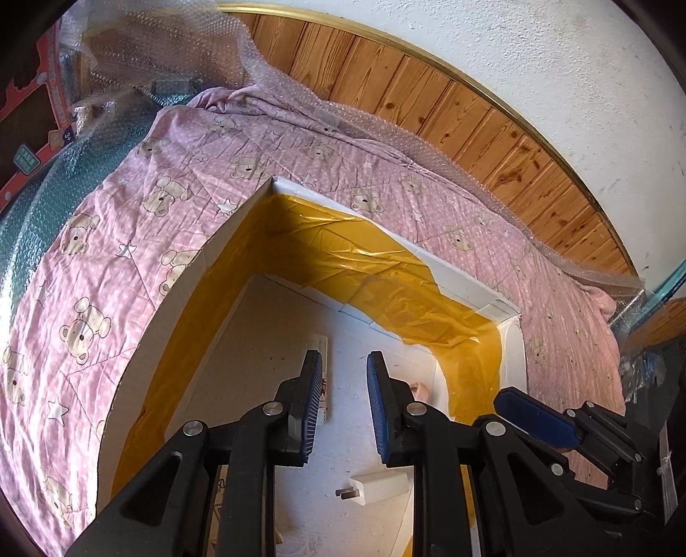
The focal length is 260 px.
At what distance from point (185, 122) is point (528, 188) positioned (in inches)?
27.58

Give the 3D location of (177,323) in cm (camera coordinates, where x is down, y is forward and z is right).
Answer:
(1.7, 11.8, -8.6)

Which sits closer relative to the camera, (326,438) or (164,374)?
(164,374)

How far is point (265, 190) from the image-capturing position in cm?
15.4

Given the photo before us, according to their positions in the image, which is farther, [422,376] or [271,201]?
[422,376]

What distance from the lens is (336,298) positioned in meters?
0.245

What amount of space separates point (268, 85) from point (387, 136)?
240mm

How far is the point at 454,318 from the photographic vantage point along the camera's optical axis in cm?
21.9

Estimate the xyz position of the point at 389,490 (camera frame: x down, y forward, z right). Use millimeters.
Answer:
(163, 166, 38)

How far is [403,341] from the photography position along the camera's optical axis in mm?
272

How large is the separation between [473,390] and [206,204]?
1.144 ft

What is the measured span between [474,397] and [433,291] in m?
0.103

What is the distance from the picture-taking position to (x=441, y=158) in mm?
456

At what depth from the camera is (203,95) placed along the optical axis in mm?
343

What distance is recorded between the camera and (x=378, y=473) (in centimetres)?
19.3

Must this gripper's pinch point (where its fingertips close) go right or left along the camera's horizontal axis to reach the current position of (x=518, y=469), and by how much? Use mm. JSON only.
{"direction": "right", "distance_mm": 50}

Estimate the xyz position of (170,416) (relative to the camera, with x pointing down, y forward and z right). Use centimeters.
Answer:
(8.8, 14.0, -12.0)

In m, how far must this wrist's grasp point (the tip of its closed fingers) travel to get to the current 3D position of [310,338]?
0.114

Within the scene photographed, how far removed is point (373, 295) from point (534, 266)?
0.513 metres

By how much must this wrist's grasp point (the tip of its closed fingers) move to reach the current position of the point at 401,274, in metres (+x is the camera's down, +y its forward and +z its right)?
(-0.047, 0.065, 0.044)

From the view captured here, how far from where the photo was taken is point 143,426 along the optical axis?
0.327 ft

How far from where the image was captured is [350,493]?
0.164 meters

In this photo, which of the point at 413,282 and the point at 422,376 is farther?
the point at 422,376

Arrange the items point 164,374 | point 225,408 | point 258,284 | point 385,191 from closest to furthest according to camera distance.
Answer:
point 164,374, point 225,408, point 258,284, point 385,191

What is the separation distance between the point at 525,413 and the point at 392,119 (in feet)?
1.658

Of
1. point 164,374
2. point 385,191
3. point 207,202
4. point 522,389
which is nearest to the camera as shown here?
point 164,374

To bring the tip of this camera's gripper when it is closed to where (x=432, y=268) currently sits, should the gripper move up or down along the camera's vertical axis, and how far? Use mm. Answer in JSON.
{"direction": "up", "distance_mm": 51}
